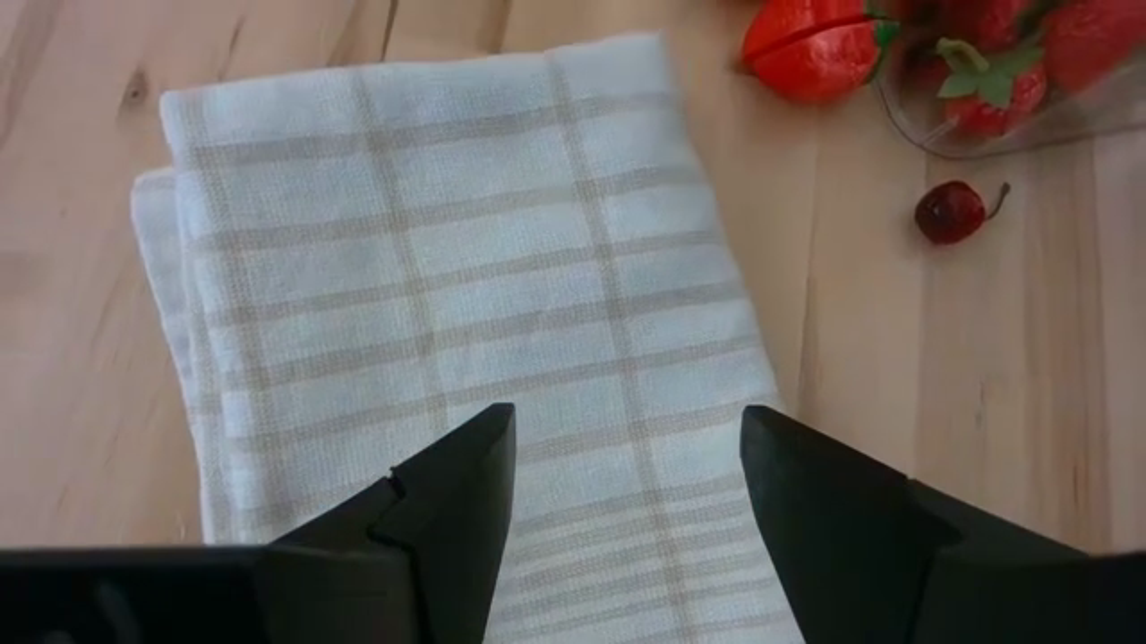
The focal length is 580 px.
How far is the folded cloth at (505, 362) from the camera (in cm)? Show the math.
Real size: about 18.4 cm
Opposite edges: (185, 399), (760, 334)
Size in pixels = sqrt((760 - 185)^2 + (399 - 334)^2) = 579 px
Depth = focal length * real size / size in pixels = 580 * 18.4 / 579 = 18.4 cm
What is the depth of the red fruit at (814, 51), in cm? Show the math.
Real size: about 4.9 cm
Opposite edges: (742, 51), (881, 51)
Size in pixels = 881 - 742 = 139 px
Depth = focal length * real size / size in pixels = 580 * 4.9 / 139 = 20.4 cm
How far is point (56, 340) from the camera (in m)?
0.194
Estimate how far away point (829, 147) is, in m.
0.234
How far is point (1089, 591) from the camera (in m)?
0.042
